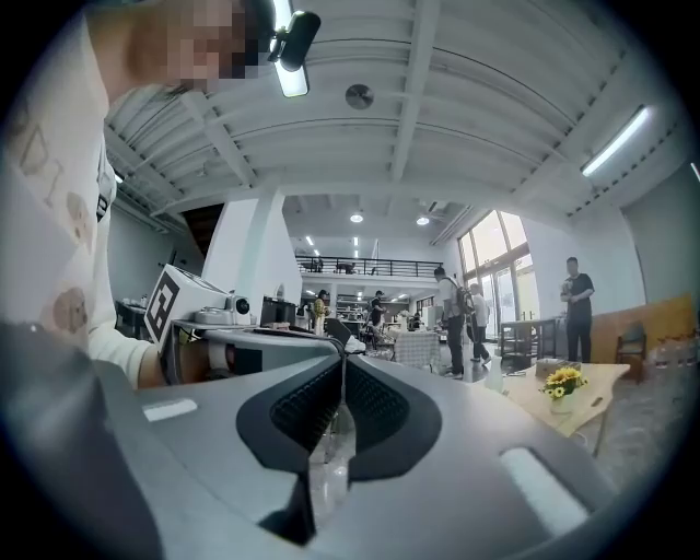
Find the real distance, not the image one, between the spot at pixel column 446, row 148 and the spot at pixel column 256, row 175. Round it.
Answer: 8 feet.
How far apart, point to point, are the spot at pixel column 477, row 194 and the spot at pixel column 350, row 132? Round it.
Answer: 6 feet.
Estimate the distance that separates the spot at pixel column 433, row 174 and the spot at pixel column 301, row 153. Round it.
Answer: 5 feet.
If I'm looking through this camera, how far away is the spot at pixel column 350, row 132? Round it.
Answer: 5 feet.
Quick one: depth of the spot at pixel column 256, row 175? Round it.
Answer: 6 feet.
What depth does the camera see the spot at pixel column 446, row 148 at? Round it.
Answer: 5 feet.
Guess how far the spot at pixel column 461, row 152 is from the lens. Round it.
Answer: 5 feet.
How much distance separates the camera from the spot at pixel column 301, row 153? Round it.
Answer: 5 feet.
